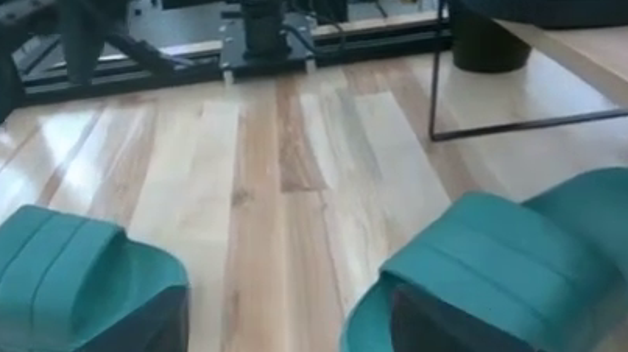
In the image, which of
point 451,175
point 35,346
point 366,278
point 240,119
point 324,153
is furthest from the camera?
point 240,119

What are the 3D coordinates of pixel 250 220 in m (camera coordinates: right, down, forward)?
(-0.053, 0.036, 0.411)

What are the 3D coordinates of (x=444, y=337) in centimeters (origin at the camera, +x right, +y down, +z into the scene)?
(2.1, 2.6, 8.4)

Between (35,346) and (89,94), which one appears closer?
(35,346)

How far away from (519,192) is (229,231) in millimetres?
229

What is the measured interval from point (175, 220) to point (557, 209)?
28.4cm

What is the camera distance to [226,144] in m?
0.526

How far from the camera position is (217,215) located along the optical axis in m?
0.420

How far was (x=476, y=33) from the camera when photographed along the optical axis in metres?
0.602

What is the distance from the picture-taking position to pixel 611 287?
257 millimetres

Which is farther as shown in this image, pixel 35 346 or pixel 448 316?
pixel 35 346

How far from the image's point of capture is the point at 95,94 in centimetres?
67.3

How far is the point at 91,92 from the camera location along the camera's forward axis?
0.670 meters

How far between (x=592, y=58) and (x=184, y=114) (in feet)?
1.454

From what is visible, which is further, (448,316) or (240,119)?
(240,119)

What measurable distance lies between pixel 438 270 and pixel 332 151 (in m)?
0.239

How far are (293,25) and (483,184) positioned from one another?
1.212 ft

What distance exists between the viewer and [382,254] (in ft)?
1.205

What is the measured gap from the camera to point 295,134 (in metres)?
0.534

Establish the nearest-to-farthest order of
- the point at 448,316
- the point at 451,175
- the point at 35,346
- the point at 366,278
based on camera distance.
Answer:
the point at 448,316
the point at 35,346
the point at 366,278
the point at 451,175

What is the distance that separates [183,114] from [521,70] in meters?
0.391

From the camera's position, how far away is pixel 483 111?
543mm

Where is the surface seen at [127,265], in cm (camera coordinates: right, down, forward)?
(-13.0, 6.2, 33.6)
